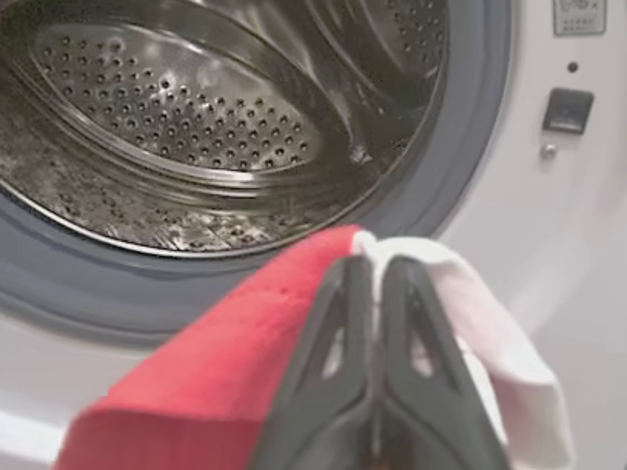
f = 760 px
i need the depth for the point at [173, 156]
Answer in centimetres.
74.6cm
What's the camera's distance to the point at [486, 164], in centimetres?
38.5cm
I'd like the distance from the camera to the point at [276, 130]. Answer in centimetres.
74.5cm
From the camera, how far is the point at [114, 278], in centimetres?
45.9cm
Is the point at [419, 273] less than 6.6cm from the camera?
no
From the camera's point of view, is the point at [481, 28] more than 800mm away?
no
